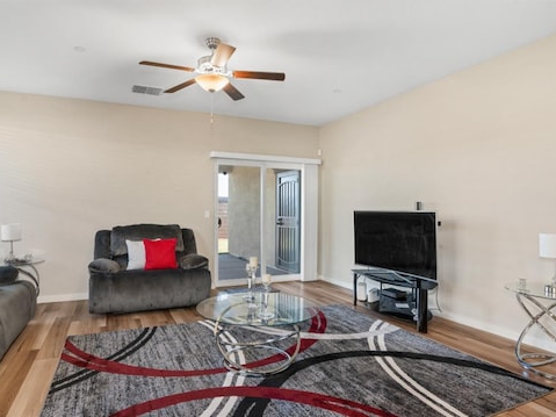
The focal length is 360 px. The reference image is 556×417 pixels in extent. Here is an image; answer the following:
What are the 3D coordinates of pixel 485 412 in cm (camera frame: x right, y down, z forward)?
(129, 127, 233)

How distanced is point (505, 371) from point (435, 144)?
8.30 feet

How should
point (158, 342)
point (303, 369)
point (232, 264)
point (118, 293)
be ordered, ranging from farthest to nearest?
1. point (232, 264)
2. point (118, 293)
3. point (158, 342)
4. point (303, 369)

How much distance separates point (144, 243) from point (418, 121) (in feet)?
12.6

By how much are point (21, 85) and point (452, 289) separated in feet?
18.7

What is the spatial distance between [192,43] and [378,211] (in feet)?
9.44

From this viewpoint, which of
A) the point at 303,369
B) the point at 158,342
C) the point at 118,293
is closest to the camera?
the point at 303,369

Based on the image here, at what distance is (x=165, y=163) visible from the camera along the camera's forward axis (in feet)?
17.6

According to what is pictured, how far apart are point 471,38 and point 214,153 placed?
3613 millimetres

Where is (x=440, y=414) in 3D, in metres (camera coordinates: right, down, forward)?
(1.00, 1.27, 2.30)

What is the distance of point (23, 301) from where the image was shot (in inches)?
134

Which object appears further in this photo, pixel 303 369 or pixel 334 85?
pixel 334 85

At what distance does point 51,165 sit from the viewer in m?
4.71

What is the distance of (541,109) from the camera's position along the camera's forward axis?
3447mm

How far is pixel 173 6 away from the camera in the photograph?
105 inches

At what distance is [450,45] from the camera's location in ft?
11.4

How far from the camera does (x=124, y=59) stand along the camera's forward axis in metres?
3.60

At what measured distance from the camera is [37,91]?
14.8 feet

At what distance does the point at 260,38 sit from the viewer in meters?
3.22

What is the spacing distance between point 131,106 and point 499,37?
4.50 metres

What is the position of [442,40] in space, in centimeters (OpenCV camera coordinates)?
(148, -152, 335)

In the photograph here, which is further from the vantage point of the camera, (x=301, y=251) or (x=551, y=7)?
(x=301, y=251)

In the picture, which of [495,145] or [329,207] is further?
[329,207]
